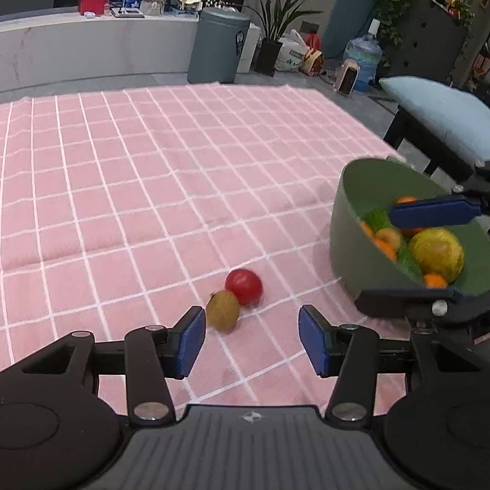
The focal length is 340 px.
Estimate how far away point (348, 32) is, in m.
2.256
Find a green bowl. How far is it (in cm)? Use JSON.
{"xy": [371, 183], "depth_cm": 36.0}
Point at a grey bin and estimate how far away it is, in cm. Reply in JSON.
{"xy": [221, 34], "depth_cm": 136.3}
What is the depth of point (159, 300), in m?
0.252
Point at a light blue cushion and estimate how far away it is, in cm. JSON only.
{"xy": [451, 113], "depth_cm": 61.6}
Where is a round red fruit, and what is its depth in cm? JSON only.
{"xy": [243, 283], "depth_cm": 26.0}
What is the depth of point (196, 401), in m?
0.208
